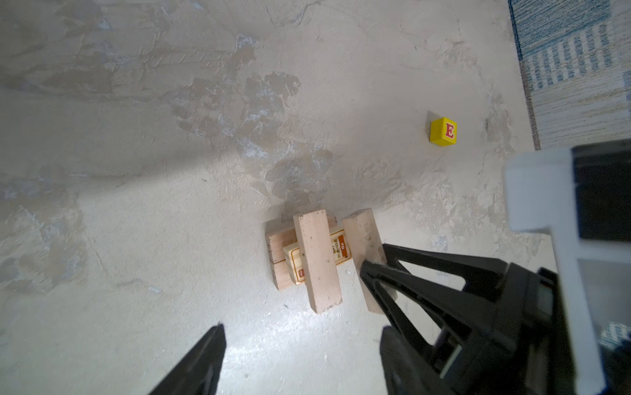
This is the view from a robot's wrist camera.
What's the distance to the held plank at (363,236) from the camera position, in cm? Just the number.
17.5
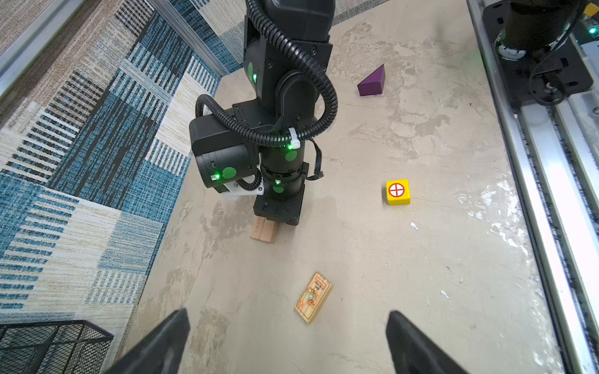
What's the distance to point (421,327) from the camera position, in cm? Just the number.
26.1
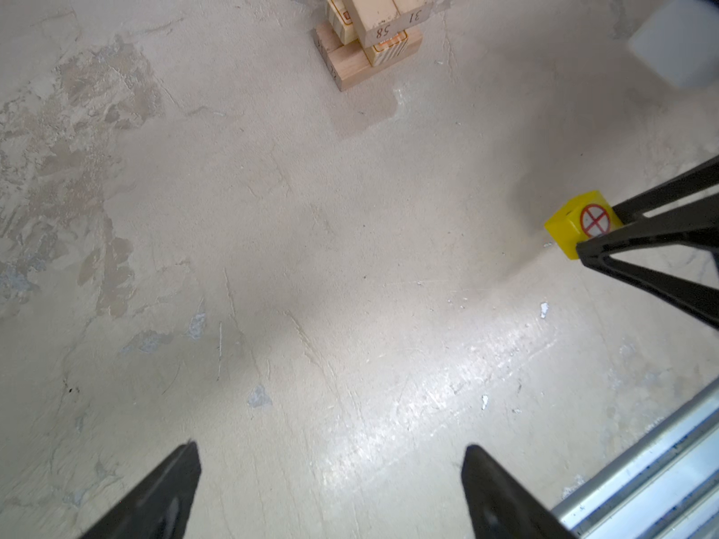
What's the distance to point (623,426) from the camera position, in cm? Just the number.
24.8
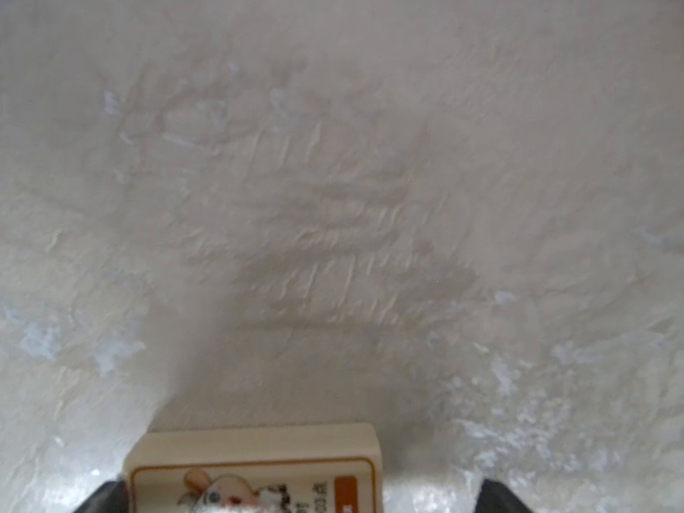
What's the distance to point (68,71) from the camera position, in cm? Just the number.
9.8
